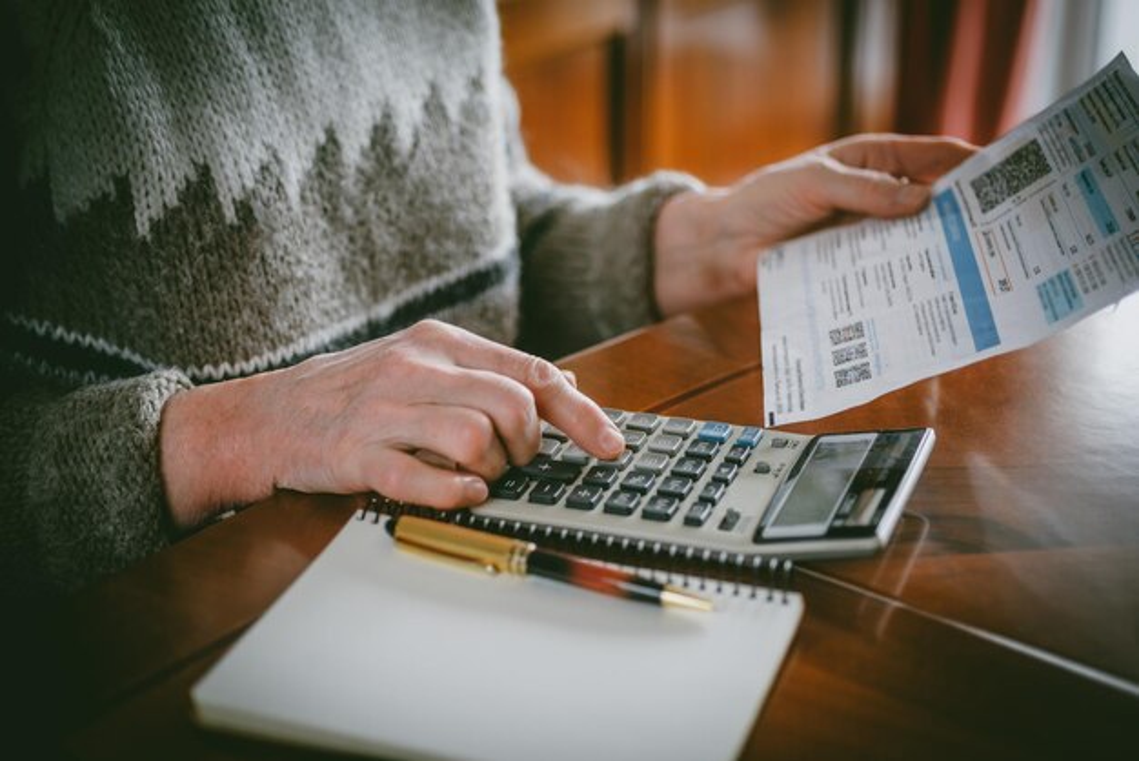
**Question:** I'd like the distance from the camera to the calculator at x=721, y=488. Give it in inches. Tell me briefly.
**Answer:** From where the picture was taken, the calculator at x=721, y=488 is about 23.3 in away.

